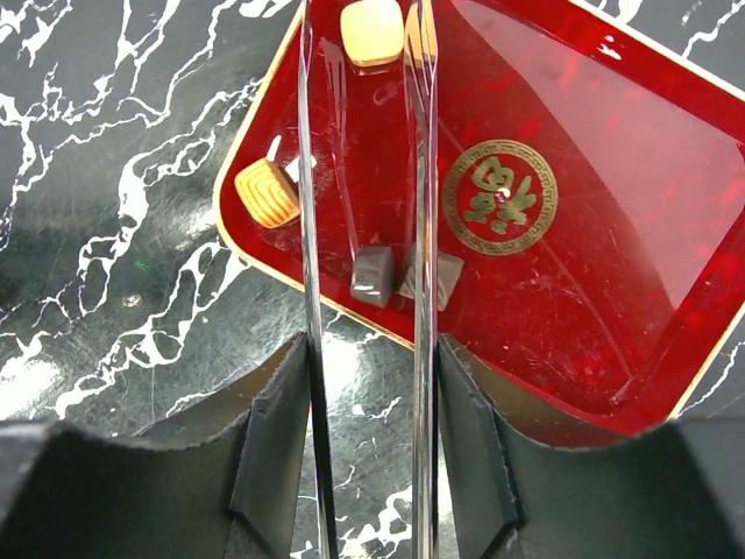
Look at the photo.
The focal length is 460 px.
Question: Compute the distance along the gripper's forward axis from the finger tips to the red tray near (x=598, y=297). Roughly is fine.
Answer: Around 6 centimeters to go.

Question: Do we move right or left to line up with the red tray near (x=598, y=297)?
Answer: I'd say right.

